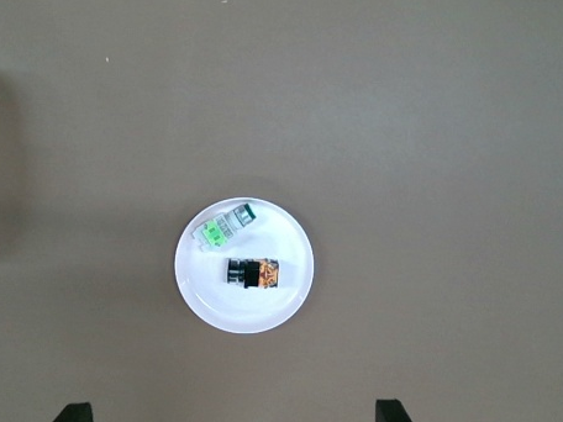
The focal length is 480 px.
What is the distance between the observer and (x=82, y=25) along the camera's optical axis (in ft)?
1.999

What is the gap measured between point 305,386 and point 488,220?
1.112ft

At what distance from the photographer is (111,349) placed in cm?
65.6

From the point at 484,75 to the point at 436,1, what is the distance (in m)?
0.111

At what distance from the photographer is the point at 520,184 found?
640 millimetres

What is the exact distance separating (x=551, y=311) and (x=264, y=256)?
40.2 cm

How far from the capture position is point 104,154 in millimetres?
627

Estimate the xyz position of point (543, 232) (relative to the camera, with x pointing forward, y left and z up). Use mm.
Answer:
(648, -351, -30)

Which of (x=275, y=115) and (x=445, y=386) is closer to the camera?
(x=275, y=115)

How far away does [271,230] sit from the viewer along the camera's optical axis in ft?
2.088

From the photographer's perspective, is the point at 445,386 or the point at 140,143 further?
the point at 445,386

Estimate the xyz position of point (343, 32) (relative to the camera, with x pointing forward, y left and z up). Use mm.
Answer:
(616, -78, 224)

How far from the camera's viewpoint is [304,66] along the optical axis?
0.619 meters

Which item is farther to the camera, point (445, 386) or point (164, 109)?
point (445, 386)

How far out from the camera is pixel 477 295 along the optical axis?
0.656 metres

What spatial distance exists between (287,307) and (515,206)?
0.333 meters

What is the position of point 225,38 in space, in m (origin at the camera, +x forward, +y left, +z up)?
(0.614, 0.072, 0.218)

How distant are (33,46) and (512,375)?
30.92 inches

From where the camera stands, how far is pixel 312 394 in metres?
0.668

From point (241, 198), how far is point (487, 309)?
370 millimetres

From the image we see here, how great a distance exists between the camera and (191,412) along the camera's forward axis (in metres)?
0.668
